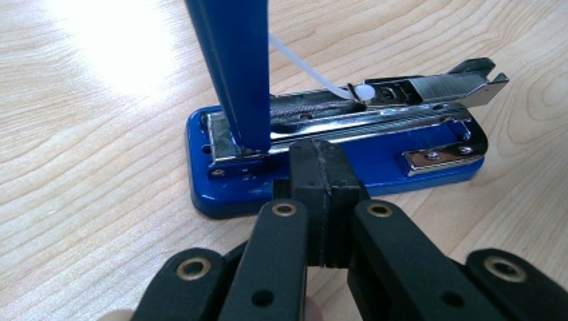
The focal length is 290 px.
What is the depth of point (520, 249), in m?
0.121
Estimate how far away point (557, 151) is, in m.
0.156
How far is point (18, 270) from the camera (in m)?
0.093
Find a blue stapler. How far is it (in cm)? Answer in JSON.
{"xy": [409, 135], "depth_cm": 12.9}
